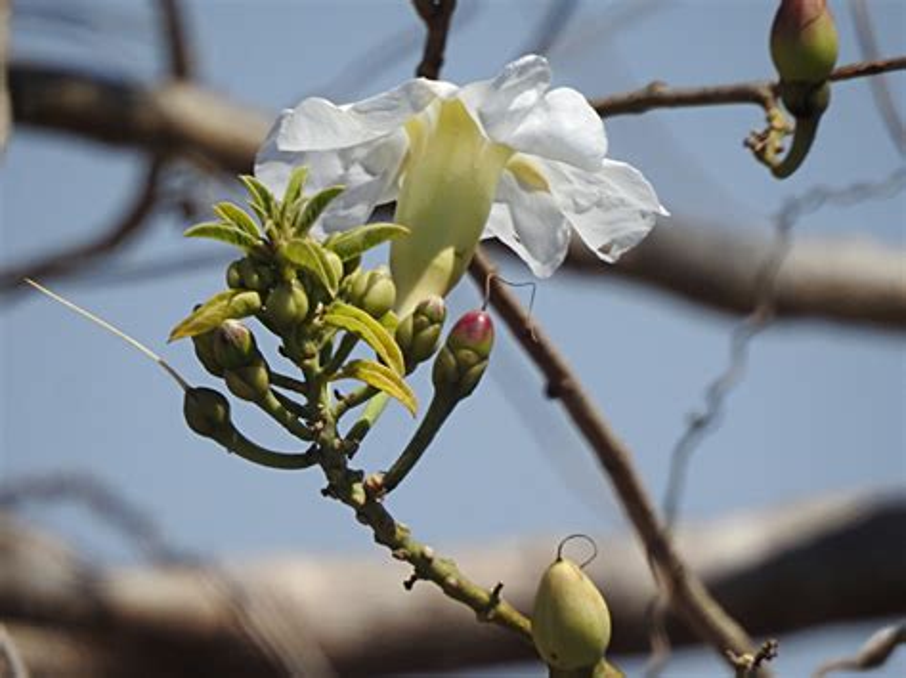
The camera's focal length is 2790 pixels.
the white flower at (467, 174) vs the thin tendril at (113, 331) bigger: The white flower.
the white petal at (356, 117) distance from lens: 17 inches.
